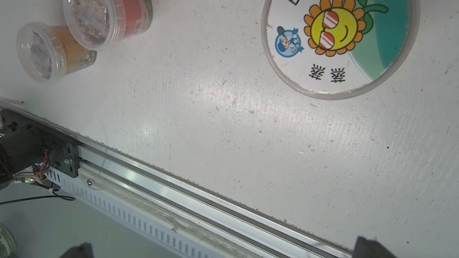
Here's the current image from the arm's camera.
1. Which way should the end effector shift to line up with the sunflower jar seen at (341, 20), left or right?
right
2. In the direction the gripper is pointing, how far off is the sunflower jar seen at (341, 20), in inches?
3.6
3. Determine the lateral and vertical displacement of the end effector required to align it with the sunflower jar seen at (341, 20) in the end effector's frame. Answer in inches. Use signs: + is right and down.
(3.0, -2.2)
